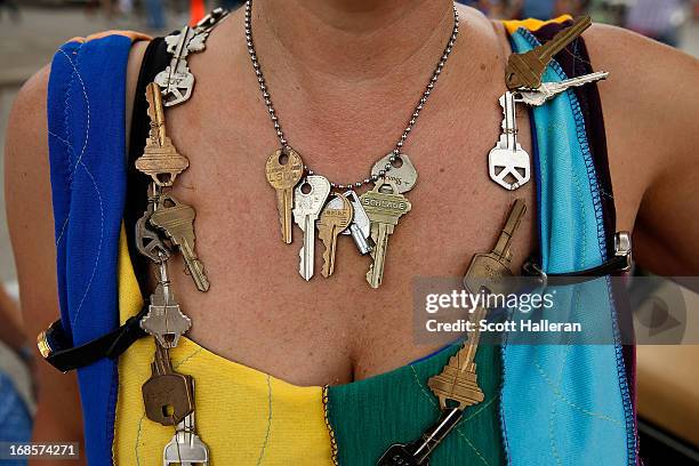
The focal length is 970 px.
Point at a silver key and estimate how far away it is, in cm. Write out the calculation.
Location: (308, 217)
Edges: (304, 278), (313, 175)
Size in pixels = √((313 − 304)² + (278 − 175)²) = 103 px
Actual size ≈ 5.4 cm
Distance = focal length × actual size ÷ size in pixels = 970 × 5.4 ÷ 103 = 50.9 cm
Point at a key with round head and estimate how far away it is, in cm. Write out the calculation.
Location: (383, 223)
Edges: (375, 287), (387, 181)
Size in pixels = √((387 − 375)² + (287 − 181)²) = 107 px
Actual size ≈ 5.6 cm
Distance = focal length × actual size ÷ size in pixels = 970 × 5.6 ÷ 107 = 50.8 cm
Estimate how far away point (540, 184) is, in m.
0.495
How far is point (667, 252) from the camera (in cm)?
59.1
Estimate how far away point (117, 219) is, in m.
0.493
